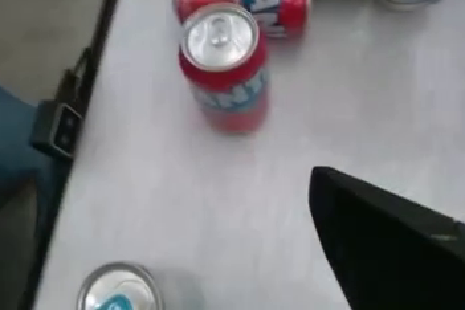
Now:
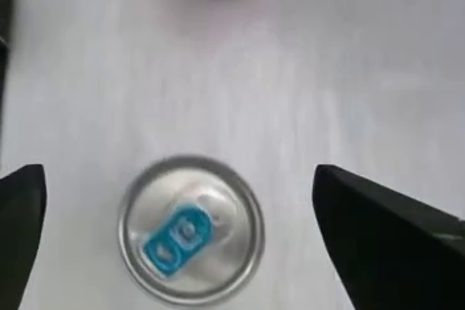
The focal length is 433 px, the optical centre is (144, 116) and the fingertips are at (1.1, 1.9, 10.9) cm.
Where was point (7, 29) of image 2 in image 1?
[72, 146]
